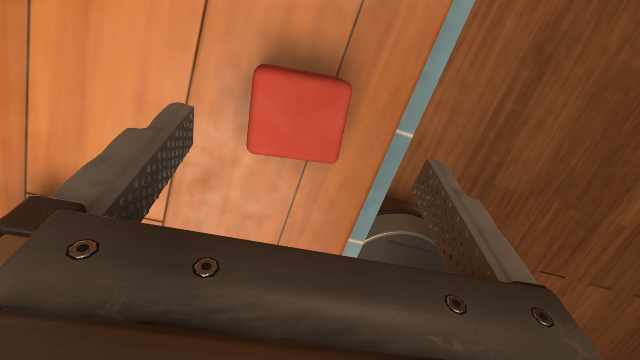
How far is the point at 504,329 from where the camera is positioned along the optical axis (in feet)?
0.21

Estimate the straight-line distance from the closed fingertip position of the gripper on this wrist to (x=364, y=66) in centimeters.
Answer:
21.6

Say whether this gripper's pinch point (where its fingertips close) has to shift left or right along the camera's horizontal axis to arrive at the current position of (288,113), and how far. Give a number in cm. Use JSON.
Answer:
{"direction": "left", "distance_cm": 2.5}

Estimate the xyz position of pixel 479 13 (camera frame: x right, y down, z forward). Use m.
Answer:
(0.567, -0.592, 1.122)

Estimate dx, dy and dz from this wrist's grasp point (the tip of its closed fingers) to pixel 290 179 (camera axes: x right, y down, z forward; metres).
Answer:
(-0.031, 0.013, 0.221)

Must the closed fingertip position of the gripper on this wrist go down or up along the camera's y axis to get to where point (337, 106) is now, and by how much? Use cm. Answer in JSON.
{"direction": "up", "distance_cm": 5.3}

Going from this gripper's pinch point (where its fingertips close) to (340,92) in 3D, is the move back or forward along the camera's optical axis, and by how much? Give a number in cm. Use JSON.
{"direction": "forward", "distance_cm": 12.9}

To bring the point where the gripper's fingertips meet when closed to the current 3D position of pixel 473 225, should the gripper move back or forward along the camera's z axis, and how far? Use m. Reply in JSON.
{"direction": "back", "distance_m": 0.036}

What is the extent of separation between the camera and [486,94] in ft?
4.08

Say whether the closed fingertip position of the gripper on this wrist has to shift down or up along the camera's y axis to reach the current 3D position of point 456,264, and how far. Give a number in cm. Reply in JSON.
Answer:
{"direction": "down", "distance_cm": 4.5}

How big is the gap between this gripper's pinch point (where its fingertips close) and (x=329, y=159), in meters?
0.15

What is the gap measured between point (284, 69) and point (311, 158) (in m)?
0.08

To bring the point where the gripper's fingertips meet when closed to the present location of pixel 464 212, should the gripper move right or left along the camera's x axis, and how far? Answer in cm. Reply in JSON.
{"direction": "right", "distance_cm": 5.9}

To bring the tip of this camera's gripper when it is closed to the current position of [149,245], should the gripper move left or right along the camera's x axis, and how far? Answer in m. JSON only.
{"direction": "left", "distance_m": 0.028}

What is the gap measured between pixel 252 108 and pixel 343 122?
0.274 ft

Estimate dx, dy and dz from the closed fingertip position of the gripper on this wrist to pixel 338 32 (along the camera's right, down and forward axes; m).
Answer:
(0.022, -0.134, 0.165)

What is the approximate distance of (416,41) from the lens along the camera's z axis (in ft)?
1.08

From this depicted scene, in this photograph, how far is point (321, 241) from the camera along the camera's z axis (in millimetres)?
413

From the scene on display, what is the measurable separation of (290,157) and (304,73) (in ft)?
0.25

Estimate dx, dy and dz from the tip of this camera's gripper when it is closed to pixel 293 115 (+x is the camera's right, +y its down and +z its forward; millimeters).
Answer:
(-20, -44, 132)
